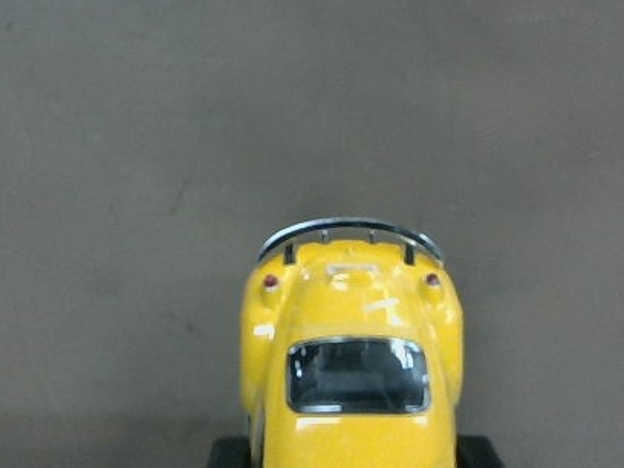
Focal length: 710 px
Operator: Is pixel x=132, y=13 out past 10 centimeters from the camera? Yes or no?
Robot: yes
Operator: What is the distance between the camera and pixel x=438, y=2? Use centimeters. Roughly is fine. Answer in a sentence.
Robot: Pixel x=438, y=2 sits 18 centimeters from the camera.
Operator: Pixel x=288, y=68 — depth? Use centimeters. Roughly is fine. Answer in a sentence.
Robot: Along the camera's viewing axis, pixel x=288, y=68 is 18 centimeters out.
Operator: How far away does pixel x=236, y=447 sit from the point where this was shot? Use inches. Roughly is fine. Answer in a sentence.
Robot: Relative to the camera, pixel x=236, y=447 sits at a depth of 6 inches.
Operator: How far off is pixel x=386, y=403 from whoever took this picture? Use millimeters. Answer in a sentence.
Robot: Pixel x=386, y=403 is at a depth of 133 millimeters.
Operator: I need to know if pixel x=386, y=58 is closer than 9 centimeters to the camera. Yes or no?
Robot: no
